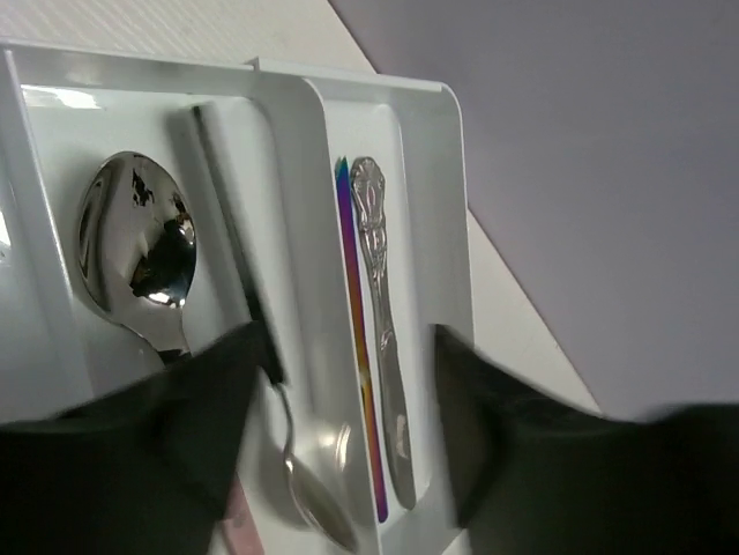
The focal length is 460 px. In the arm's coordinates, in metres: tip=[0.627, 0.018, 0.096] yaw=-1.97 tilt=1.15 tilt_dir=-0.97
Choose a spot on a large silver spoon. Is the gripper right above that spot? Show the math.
Large silver spoon: at (133, 249)
Going straight down, the gripper lands at: (227, 320)
Offset right in the picture ~ -0.046 m
Offset up in the picture ~ 0.027 m
Picture right, in the arm's axes = (cos(yaw), sin(yaw)) = (cos(-1.97), sin(-1.97)) = (-0.389, -0.921)
Picture up, in the arm's axes = (-sin(yaw), cos(yaw)) = (0.921, -0.389)
Move = offset right * picture right + offset up * picture up = -0.046 * (-0.389, -0.921) + 0.027 * (0.921, -0.389) = (0.043, 0.032) m
Target = tip + move = (0.627, 0.018) + (0.043, 0.032) = (0.670, 0.050) m
Length of the move = sqrt(0.043**2 + 0.032**2) = 0.054 m
Lined up (within 0.02 m)? 0.054 >= 0.02, so no
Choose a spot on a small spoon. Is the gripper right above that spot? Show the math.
Small spoon: at (306, 491)
Going straight down, the gripper lands at: (227, 320)
Offset right in the picture ~ 0.034 m
Offset up in the picture ~ -0.081 m
Picture right, in the arm's axes = (cos(yaw), sin(yaw)) = (cos(-1.97), sin(-1.97)) = (-0.389, -0.921)
Picture up, in the arm's axes = (-sin(yaw), cos(yaw)) = (0.921, -0.389)
Move = offset right * picture right + offset up * picture up = 0.034 * (-0.389, -0.921) + (-0.081) * (0.921, -0.389) = (-0.088, 0.000) m
Target = tip + move = (0.627, 0.018) + (-0.088, 0.000) = (0.539, 0.018) m
Length of the move = sqrt((-0.088)**2 + 0.000**2) = 0.088 m
Lined up (within 0.02 m)? 0.088 >= 0.02, so no
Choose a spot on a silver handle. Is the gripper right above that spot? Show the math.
Silver handle: at (388, 348)
Going straight down, the gripper lands at: (227, 320)
Offset right in the picture ~ 0.111 m
Offset up in the picture ~ -0.025 m
Picture right, in the arm's axes = (cos(yaw), sin(yaw)) = (cos(-1.97), sin(-1.97)) = (-0.389, -0.921)
Picture up, in the arm's axes = (-sin(yaw), cos(yaw)) = (0.921, -0.389)
Move = offset right * picture right + offset up * picture up = 0.111 * (-0.389, -0.921) + (-0.025) * (0.921, -0.389) = (-0.066, -0.093) m
Target = tip + move = (0.627, 0.018) + (-0.066, -0.093) = (0.561, -0.075) m
Length of the move = sqrt((-0.066)**2 + (-0.093)**2) = 0.114 m
Lined up (within 0.02 m)? 0.114 >= 0.02, so no
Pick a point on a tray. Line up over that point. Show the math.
Tray: at (289, 127)
Going straight down, the gripper lands at: (227, 320)
Offset right in the picture ~ 0.020 m
Offset up in the picture ~ 0.083 m
Picture right, in the arm's axes = (cos(yaw), sin(yaw)) = (cos(-1.97), sin(-1.97)) = (-0.389, -0.921)
Picture up, in the arm's axes = (-sin(yaw), cos(yaw)) = (0.921, -0.389)
Move = offset right * picture right + offset up * picture up = 0.020 * (-0.389, -0.921) + 0.083 * (0.921, -0.389) = (0.069, -0.051) m
Target = tip + move = (0.627, 0.018) + (0.069, -0.051) = (0.696, -0.033) m
Length of the move = sqrt(0.069**2 + (-0.051)**2) = 0.086 m
Lined up to begin with (within 0.02 m)? 0.086 >= 0.02, so no
